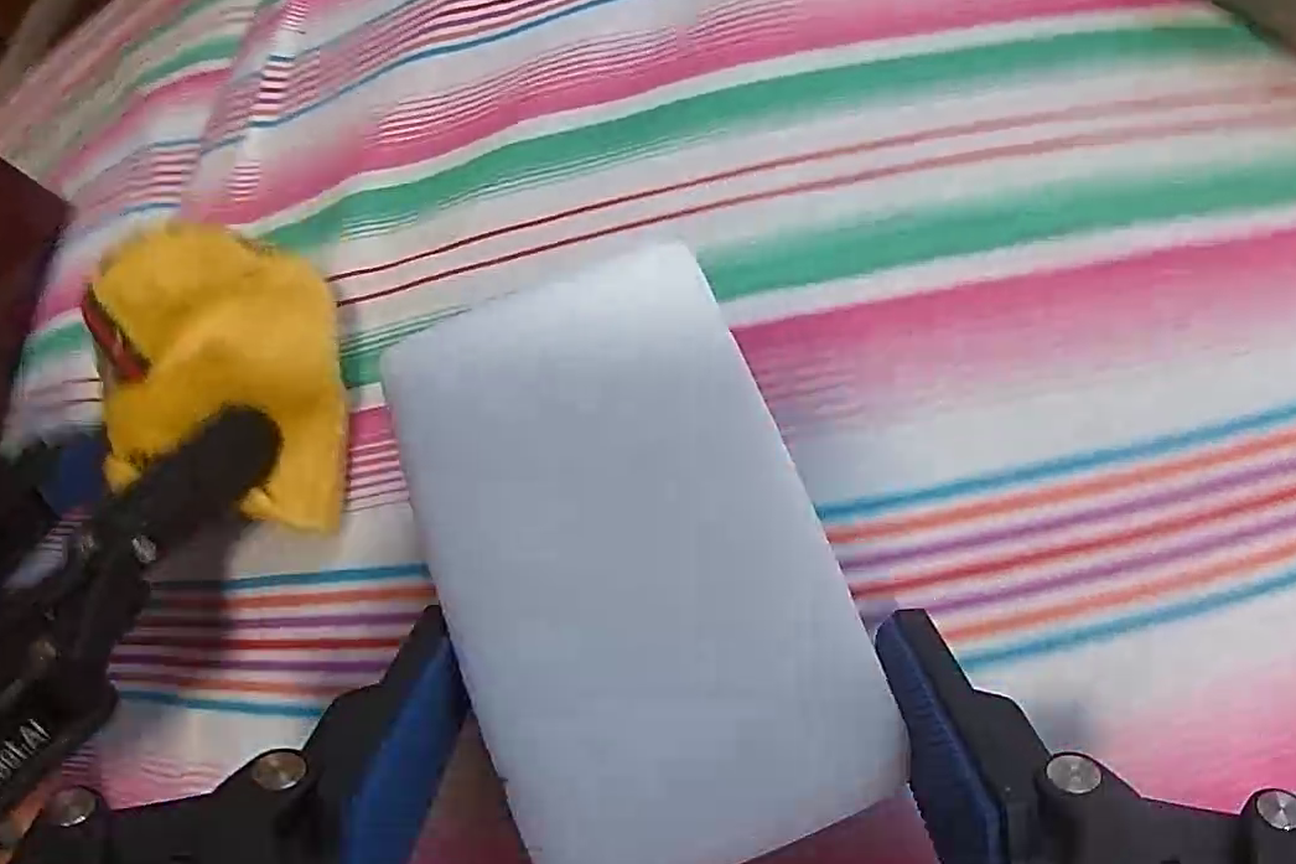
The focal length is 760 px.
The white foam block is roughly 2 in across.
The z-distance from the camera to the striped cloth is 5 in.
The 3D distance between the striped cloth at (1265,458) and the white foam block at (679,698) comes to 5 in.
